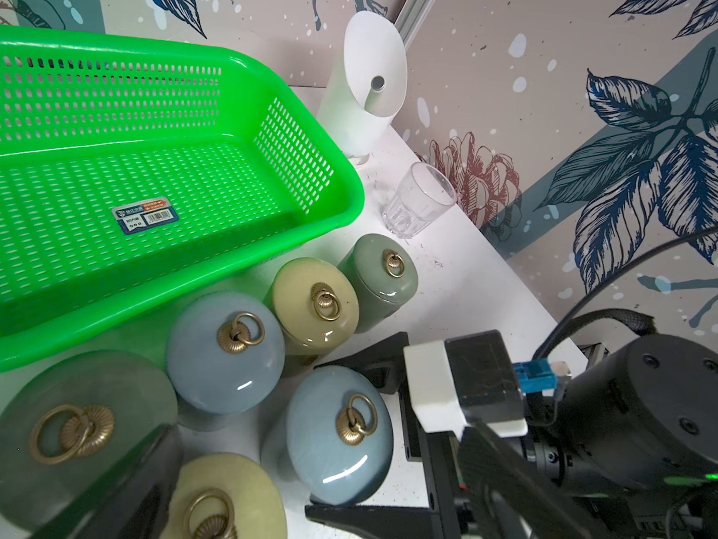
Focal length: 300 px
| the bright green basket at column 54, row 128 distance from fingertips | 15.1 in |
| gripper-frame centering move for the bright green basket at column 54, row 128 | 10.6 in left, 2.5 in up |
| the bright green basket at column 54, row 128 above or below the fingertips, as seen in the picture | above |
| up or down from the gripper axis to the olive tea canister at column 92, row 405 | down |
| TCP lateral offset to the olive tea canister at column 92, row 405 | 4.6 in left |
